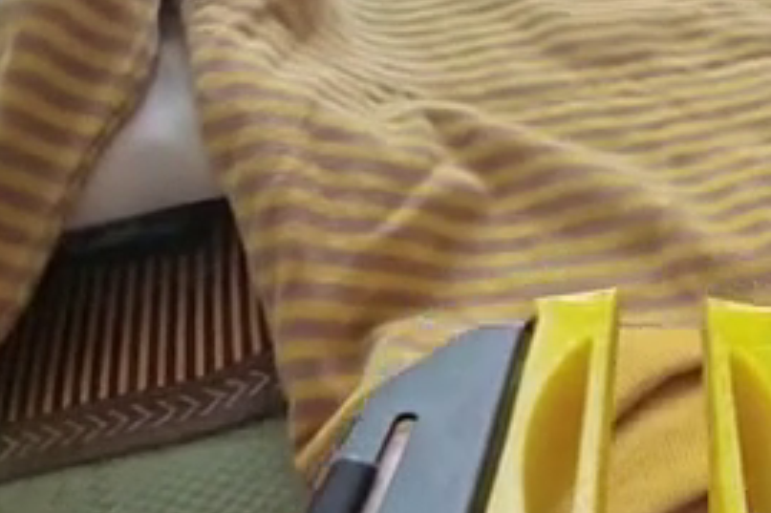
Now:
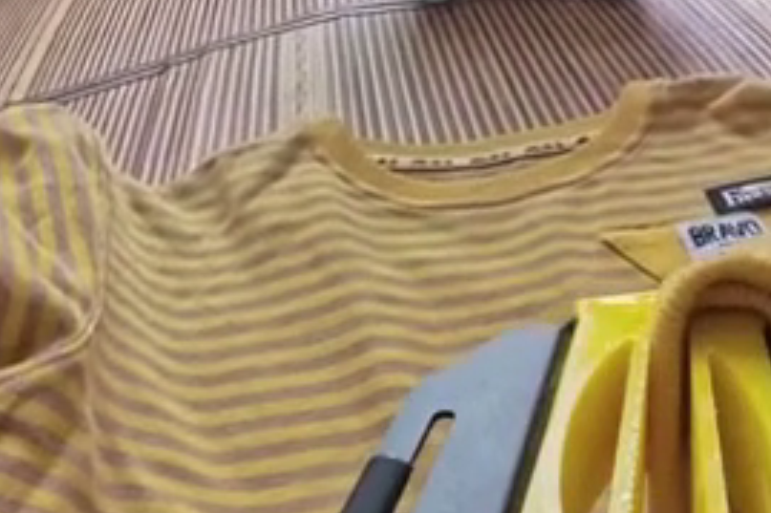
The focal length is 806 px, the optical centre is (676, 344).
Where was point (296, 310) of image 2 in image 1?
[447, 10]
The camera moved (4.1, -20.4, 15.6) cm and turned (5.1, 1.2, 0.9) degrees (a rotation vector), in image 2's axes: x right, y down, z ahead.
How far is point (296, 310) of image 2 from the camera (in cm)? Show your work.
Match in image 1: (447, 10)
Lens distortion: too large to triangulate
Depth by eye ≈ 51.1 cm
